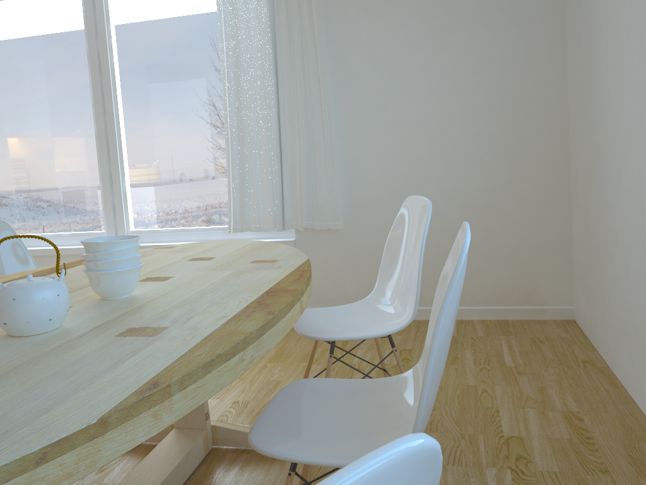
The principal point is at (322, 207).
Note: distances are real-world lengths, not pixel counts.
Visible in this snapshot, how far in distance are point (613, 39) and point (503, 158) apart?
1.12 m

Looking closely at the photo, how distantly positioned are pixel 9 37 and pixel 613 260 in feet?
13.9

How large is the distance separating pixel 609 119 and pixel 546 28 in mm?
1032

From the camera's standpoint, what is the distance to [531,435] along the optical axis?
205 cm

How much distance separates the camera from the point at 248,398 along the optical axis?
2.53 meters

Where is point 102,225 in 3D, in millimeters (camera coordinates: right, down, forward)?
(-1623, 136, 4111)

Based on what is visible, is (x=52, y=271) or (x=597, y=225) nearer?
(x=52, y=271)

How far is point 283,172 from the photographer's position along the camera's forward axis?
358cm

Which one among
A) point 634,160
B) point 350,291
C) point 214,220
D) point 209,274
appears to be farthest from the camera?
point 214,220

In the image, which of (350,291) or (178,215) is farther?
(178,215)

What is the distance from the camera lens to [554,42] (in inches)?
127

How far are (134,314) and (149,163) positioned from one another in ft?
9.34

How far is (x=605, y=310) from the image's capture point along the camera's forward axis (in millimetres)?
2647

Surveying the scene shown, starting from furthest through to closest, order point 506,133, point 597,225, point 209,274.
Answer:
point 506,133 > point 597,225 > point 209,274

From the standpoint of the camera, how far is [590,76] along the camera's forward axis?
107 inches

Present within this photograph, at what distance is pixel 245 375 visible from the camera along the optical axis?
9.24 ft

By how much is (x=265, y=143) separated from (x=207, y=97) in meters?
0.62

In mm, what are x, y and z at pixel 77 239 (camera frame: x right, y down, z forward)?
(-1818, 235, 4131)

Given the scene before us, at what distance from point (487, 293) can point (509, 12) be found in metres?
1.68

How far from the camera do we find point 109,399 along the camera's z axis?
32.2 inches

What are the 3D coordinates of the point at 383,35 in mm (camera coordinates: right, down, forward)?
(372, -1057, 3443)

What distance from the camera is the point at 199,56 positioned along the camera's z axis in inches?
150

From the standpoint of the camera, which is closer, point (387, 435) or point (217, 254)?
point (387, 435)
